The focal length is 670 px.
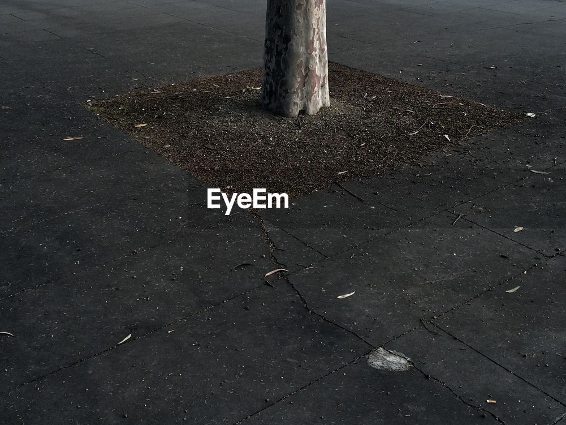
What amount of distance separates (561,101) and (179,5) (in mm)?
8176

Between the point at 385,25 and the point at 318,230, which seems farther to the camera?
the point at 385,25

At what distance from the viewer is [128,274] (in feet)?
15.5

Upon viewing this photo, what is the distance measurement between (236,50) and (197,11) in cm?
321

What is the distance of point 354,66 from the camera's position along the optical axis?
371 inches

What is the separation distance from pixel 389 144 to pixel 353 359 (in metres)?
3.35

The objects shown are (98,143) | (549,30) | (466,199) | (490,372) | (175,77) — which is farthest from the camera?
(549,30)

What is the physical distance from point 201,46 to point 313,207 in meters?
5.67

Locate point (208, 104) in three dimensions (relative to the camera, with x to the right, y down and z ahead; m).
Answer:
(-0.87, -1.27, 7.85)

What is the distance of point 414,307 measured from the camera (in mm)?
4361

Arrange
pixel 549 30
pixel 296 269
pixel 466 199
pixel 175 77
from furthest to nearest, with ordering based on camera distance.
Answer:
pixel 549 30 > pixel 175 77 > pixel 466 199 > pixel 296 269

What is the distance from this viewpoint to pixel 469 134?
23.3 feet

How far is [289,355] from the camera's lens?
3947 millimetres

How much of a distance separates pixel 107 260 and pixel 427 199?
8.91 ft

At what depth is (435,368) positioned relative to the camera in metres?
3.84

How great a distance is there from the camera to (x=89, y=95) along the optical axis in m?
8.27

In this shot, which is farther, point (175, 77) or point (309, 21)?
point (175, 77)

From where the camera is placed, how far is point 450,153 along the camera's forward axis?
6.65 metres

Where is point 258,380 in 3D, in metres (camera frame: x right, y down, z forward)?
(-0.14, 0.94, 3.77)

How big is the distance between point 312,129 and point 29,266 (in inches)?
133

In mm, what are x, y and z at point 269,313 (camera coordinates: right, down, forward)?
(-83, 651, 4311)

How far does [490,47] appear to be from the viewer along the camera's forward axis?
1034 centimetres

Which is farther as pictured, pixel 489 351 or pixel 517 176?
pixel 517 176
